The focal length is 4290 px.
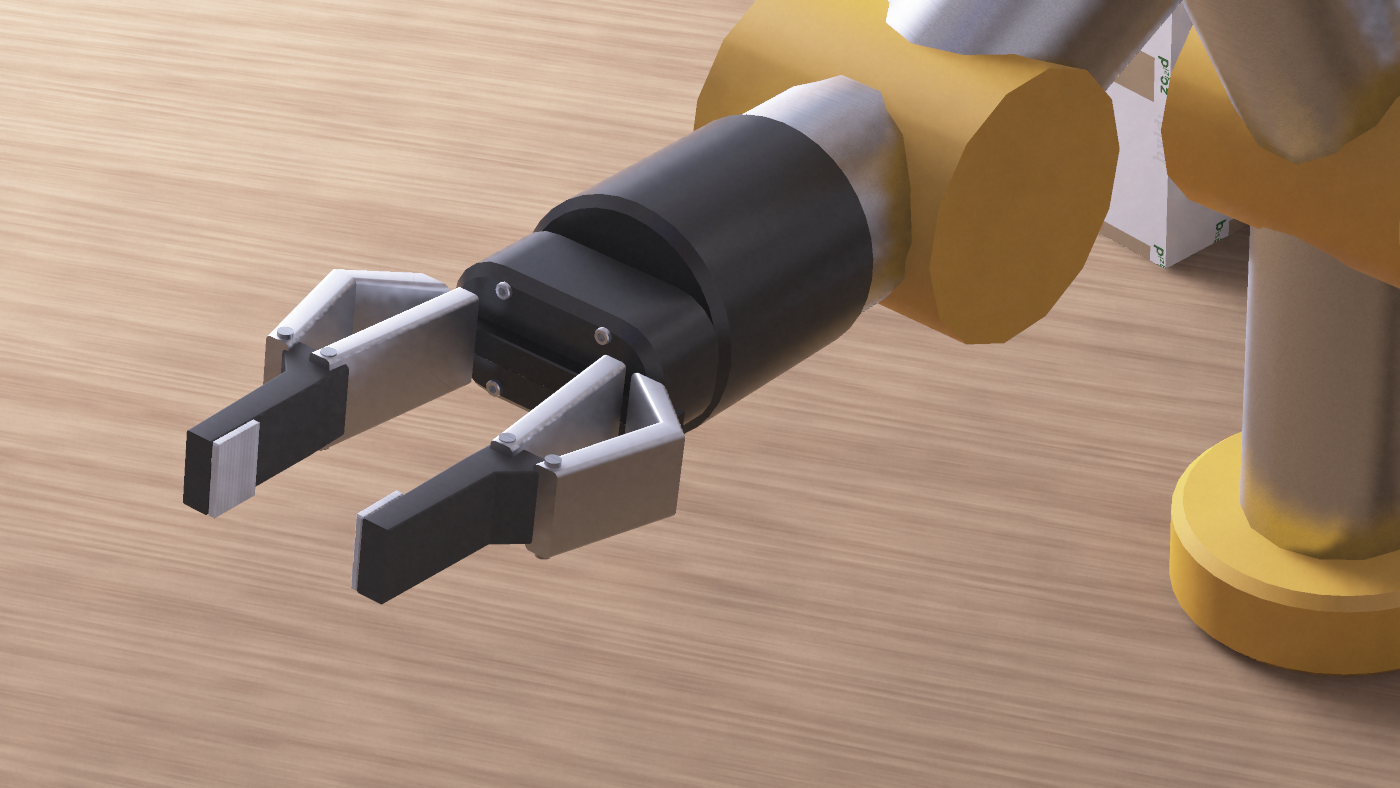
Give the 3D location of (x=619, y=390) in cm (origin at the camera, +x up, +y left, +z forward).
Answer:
(0.1, 2.2, 115.3)

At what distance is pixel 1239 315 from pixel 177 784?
1.552ft

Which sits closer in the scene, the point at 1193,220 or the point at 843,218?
the point at 843,218

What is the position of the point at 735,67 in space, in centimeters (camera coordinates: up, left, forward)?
(9.8, -1.1, 129.4)

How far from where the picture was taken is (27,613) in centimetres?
155.3

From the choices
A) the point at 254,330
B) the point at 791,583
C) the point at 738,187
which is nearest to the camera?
the point at 738,187

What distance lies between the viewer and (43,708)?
150.7 centimetres

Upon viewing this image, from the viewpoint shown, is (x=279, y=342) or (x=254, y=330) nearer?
(x=279, y=342)

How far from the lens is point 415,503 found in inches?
42.75

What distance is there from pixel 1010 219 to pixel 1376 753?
28.7 centimetres

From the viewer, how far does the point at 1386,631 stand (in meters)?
1.478

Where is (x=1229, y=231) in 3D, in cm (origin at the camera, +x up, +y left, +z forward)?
(6.5, -21.3, 172.7)

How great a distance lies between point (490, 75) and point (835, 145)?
0.636 meters

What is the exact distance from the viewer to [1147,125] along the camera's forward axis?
1.682 m

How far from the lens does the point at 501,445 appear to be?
3.641 feet

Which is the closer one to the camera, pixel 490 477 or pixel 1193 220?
pixel 490 477

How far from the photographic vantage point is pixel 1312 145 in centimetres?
138.4

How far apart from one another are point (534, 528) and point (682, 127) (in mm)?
718

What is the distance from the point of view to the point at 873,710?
148.8 centimetres

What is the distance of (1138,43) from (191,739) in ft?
1.415

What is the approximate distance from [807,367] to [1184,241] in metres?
0.166

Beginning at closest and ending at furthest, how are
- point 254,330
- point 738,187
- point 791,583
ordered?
1. point 738,187
2. point 791,583
3. point 254,330

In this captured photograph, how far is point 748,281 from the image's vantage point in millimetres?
1187
